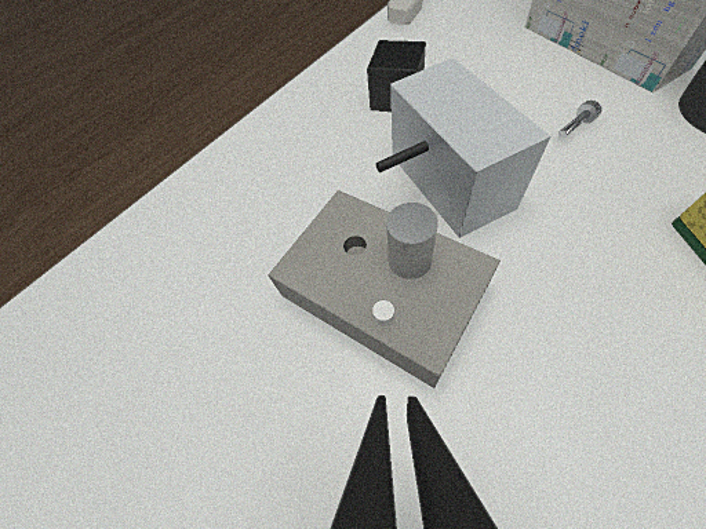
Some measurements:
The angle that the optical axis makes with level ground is 60°.
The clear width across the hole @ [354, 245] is 13 millimetres.
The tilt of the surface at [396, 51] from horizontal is 0°.
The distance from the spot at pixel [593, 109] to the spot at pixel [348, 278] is 213 millimetres.
